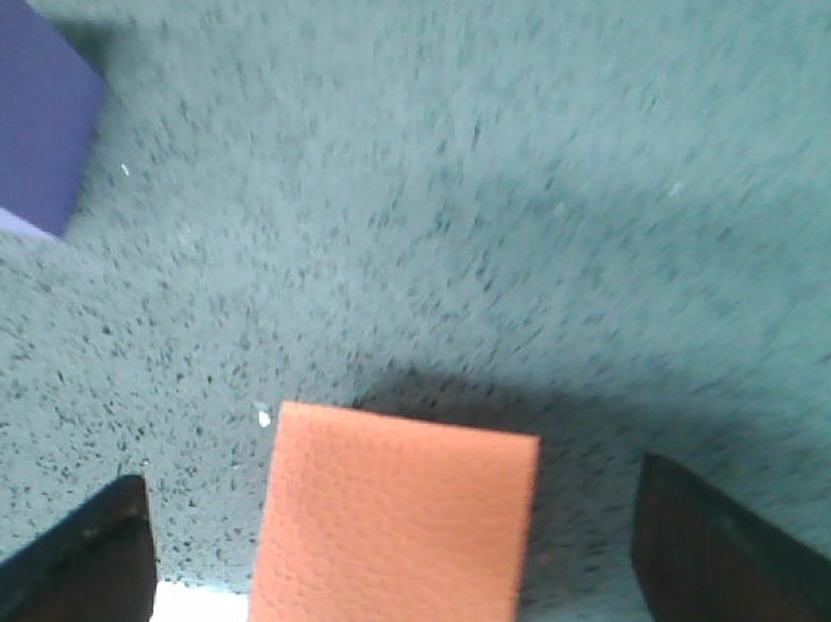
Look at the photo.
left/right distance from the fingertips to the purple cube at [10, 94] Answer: For the purple cube at [10, 94]: 11.2 cm left.
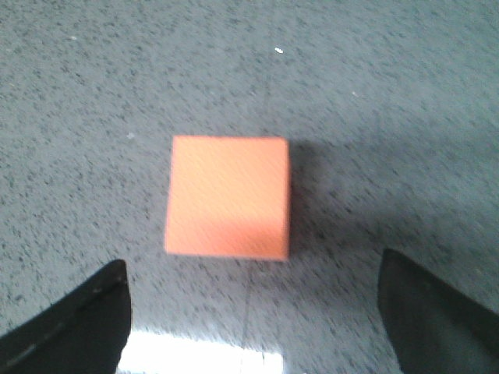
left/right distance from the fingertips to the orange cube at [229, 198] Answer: For the orange cube at [229, 198]: 1.2 cm left.
